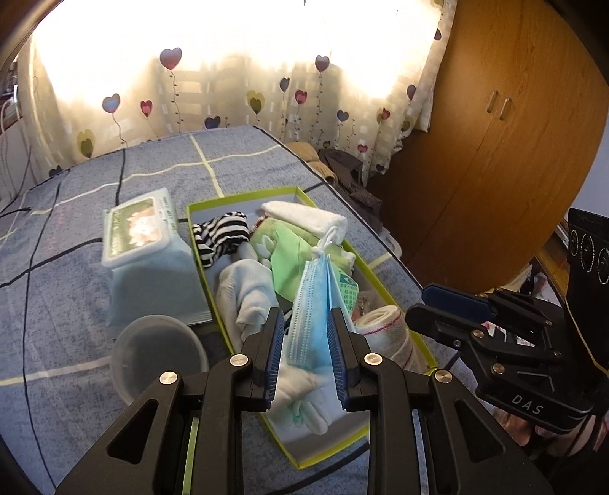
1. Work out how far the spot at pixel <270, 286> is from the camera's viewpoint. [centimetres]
18.8
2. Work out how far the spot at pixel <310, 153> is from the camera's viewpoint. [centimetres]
59.8
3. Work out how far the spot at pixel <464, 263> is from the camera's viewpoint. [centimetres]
80.1
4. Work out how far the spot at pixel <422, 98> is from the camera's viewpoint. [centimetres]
65.2
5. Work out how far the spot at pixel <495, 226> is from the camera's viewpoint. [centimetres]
64.5
